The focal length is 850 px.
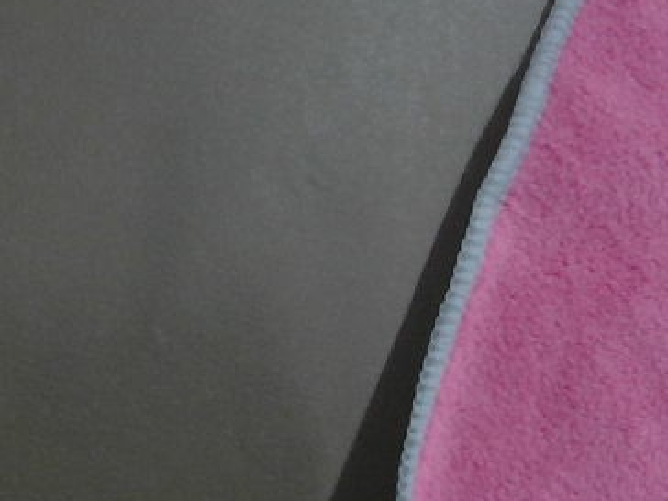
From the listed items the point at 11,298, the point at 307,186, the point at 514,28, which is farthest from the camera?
the point at 514,28

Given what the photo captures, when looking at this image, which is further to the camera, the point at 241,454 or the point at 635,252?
the point at 635,252

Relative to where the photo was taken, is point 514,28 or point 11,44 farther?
point 514,28

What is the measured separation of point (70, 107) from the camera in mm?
152

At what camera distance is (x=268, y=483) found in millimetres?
163

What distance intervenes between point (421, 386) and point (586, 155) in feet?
0.231

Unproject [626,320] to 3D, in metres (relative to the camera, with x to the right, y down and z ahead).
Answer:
(0.071, 0.017, 0.203)

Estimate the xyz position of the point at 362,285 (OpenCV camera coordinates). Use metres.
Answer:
(0.006, 0.007, 0.176)

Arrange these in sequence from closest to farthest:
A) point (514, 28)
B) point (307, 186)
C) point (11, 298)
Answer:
point (11, 298)
point (307, 186)
point (514, 28)

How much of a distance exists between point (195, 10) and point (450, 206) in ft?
0.220

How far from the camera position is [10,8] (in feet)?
0.487

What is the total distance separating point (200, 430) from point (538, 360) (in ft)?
0.257

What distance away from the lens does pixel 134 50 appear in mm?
158

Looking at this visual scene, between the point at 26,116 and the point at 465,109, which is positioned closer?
the point at 26,116

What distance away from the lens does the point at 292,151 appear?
17.1cm

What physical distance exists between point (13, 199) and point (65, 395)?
0.112 feet

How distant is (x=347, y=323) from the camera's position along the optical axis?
17.4 cm

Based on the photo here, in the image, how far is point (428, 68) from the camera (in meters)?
0.187

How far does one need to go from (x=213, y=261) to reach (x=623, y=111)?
11.1 cm

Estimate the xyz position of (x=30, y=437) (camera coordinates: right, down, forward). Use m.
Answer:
(-0.051, 0.031, 0.145)

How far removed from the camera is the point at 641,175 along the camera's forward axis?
0.208 meters

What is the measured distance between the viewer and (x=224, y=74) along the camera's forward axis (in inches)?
6.50
